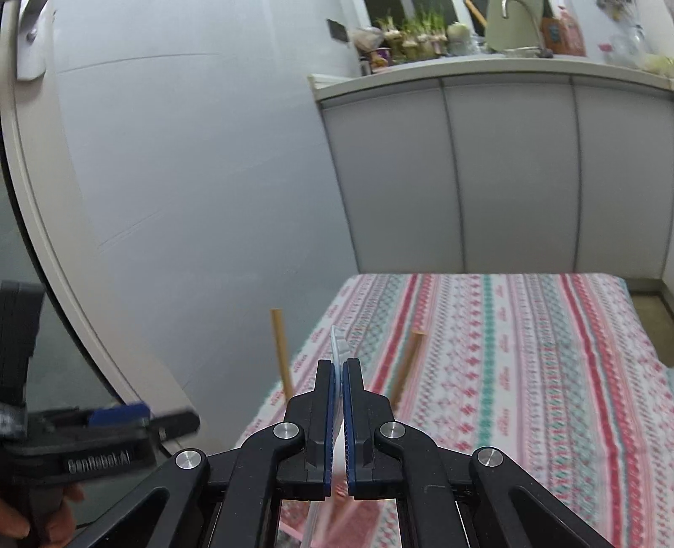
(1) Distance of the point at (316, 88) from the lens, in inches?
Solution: 32.8
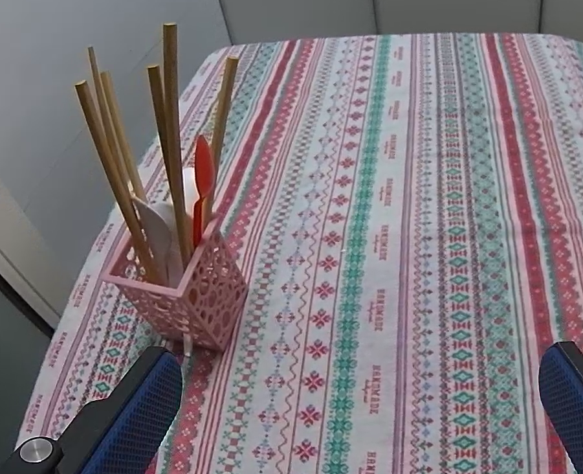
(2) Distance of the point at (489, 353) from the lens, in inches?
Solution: 13.5
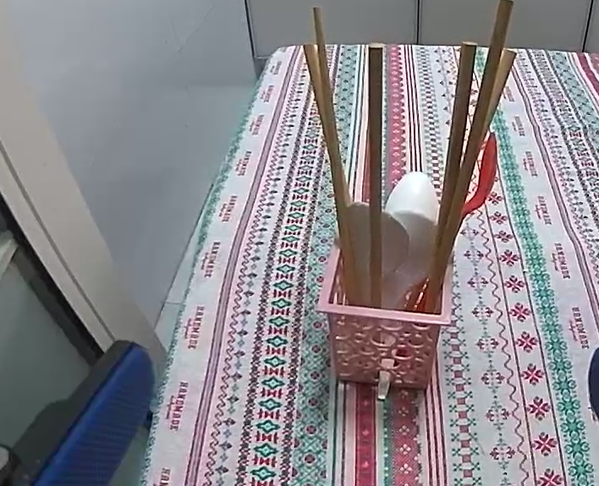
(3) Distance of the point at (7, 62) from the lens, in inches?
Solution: 13.1
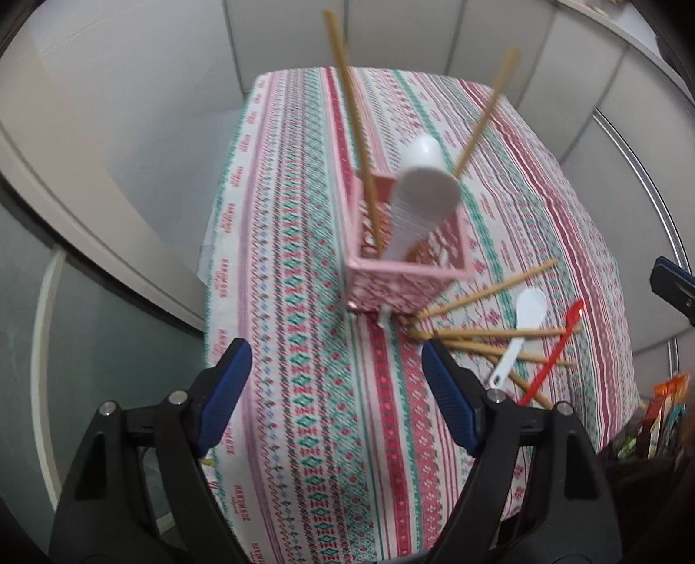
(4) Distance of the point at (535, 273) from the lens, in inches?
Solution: 11.0
